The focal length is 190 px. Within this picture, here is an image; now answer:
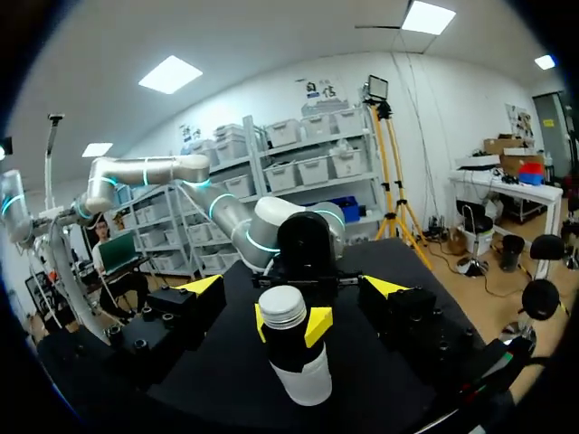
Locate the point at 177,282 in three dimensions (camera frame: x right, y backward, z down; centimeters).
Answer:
(-161.1, -216.7, 95.4)

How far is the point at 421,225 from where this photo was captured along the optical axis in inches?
81.85

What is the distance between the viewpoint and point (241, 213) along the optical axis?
484 mm

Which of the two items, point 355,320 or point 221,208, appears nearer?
point 355,320

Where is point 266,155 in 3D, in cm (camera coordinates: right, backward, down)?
(-27.0, -180.2, -56.8)

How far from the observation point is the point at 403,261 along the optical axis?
0.486 metres

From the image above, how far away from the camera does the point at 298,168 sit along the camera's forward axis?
5.564 feet

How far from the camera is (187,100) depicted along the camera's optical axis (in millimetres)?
2185

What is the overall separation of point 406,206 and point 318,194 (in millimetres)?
1022

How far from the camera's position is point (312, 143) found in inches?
67.02

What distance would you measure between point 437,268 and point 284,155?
2066 millimetres

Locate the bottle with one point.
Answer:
(297, 362)

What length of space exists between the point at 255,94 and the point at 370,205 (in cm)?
206.3

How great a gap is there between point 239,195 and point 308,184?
0.695 m

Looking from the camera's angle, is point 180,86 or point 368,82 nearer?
point 368,82

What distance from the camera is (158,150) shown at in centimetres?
266.6

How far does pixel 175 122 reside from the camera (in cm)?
244.3

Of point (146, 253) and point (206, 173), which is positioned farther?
point (146, 253)
